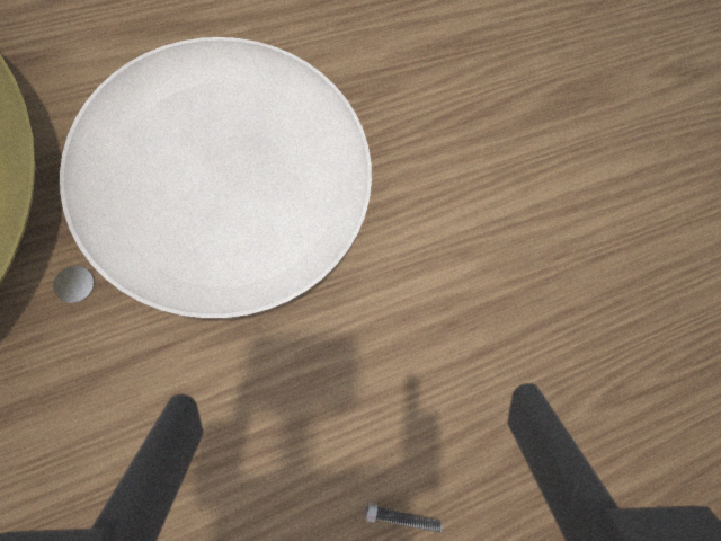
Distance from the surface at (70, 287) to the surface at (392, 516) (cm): 21 cm
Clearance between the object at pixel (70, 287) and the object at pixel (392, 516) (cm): 19 cm
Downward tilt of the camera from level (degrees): 77 deg
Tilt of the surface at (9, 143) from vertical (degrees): 54 deg
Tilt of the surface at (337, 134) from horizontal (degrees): 27 deg
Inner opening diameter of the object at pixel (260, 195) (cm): 16 cm
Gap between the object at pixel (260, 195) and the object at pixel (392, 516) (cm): 11 cm
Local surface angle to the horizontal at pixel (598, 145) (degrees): 0 deg
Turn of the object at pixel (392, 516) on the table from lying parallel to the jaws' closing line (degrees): 15 deg
